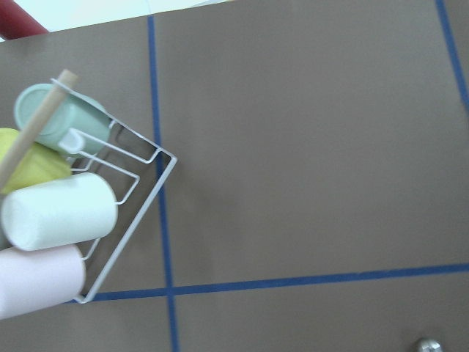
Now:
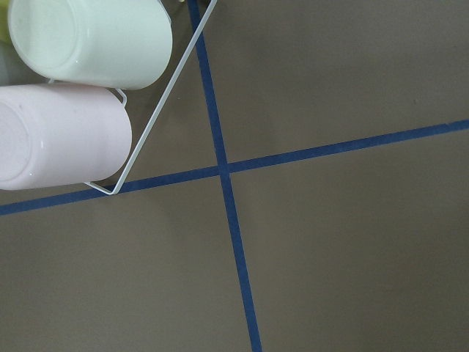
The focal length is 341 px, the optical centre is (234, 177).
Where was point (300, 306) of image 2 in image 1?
out of view
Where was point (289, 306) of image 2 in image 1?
out of view
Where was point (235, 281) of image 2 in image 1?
out of view
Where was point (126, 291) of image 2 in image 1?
out of view
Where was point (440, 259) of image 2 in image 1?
out of view
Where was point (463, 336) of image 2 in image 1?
out of view
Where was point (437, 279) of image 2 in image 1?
out of view
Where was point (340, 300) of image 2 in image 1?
out of view
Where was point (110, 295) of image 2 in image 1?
out of view
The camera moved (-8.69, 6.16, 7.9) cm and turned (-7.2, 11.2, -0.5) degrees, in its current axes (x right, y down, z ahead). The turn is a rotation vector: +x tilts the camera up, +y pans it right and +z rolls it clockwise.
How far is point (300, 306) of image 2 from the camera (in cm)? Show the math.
Same point in image 1: out of view, so can't triangulate
Estimated depth ≈ 34.8 cm
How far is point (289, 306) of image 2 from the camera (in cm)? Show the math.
Same point in image 1: out of view, so can't triangulate
Estimated depth ≈ 34.8 cm
